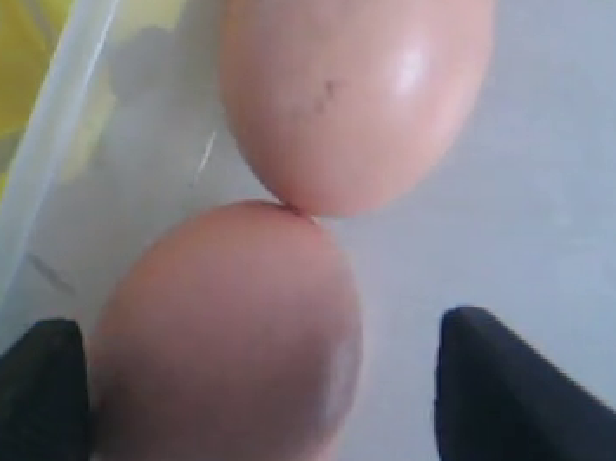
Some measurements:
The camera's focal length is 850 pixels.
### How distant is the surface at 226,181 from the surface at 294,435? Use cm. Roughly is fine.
6

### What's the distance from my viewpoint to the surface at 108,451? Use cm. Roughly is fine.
12

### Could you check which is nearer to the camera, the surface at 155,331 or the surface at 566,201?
surface at 155,331

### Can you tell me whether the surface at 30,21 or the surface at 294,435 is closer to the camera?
surface at 294,435

